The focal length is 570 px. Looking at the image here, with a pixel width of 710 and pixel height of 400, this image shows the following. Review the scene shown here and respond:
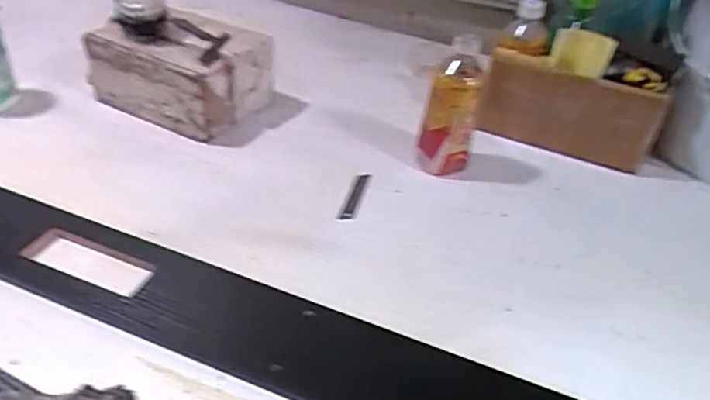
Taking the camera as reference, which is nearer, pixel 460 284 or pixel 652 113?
pixel 460 284

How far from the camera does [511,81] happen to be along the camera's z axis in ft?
2.573

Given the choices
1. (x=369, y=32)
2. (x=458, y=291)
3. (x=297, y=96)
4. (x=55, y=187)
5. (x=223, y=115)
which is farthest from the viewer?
(x=369, y=32)

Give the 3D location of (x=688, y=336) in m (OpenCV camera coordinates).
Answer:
(0.338, 0.138, 0.576)

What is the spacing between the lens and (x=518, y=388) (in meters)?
0.497

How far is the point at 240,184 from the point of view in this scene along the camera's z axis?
70.8 cm

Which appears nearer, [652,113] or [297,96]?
[652,113]

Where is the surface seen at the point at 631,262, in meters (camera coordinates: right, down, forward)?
(0.325, 0.073, 0.669)

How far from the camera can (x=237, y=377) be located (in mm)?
489

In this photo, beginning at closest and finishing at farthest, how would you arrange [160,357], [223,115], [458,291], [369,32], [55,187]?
1. [160,357]
2. [458,291]
3. [55,187]
4. [223,115]
5. [369,32]

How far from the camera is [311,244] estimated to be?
630 millimetres

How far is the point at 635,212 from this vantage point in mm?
729

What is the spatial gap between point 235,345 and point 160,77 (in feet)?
1.303

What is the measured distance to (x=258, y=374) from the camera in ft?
1.601

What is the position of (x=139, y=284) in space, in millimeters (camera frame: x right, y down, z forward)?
(-210, 82, 557)

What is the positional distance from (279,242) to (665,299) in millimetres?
428

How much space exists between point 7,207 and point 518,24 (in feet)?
2.147

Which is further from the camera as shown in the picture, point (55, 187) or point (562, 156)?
point (562, 156)

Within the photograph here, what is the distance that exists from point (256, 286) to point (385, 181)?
0.247 m

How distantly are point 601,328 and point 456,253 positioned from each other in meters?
0.166

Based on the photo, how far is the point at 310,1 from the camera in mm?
1329

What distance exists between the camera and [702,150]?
2.517 ft

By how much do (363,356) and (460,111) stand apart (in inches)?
13.10
